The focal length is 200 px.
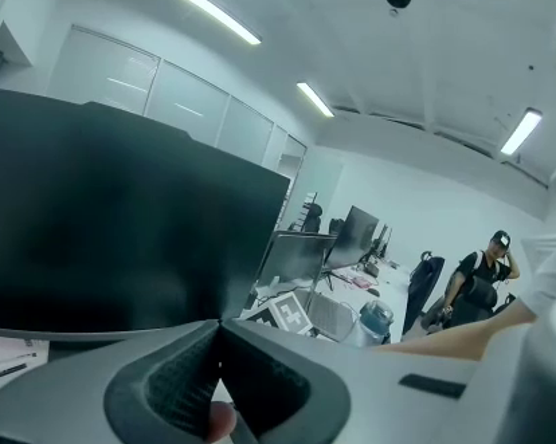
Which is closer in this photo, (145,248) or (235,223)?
(145,248)

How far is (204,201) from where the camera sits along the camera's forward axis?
0.263m

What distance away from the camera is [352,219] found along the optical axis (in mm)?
1098

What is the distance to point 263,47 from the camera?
2.948 metres

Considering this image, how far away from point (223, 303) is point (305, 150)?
4.982 m

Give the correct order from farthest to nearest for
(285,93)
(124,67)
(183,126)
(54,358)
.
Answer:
(285,93) > (183,126) > (124,67) > (54,358)

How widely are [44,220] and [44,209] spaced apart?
13 millimetres

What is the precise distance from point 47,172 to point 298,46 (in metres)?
4.093

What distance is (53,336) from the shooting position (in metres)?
0.147

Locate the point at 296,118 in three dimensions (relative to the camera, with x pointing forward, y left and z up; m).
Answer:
(4.237, -0.468, 2.210)

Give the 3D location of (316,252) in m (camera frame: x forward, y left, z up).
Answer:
(1.129, -0.209, -0.165)

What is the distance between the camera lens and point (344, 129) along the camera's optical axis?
15.444 feet

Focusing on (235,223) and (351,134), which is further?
(351,134)

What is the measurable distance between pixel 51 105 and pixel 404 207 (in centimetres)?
490.0

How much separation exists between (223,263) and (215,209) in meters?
0.099

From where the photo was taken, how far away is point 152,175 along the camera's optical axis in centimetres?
20.1

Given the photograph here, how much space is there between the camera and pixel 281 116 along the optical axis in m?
3.870

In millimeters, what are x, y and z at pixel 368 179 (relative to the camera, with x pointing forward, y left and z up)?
(4447, -1982, 910)

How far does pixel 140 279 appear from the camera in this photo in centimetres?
22.9

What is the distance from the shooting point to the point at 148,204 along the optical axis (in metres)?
0.208

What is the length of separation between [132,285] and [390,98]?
15.978 ft

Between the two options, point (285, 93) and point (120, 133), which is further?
point (285, 93)

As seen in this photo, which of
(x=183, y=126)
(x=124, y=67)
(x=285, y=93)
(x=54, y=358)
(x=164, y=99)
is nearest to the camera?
(x=54, y=358)
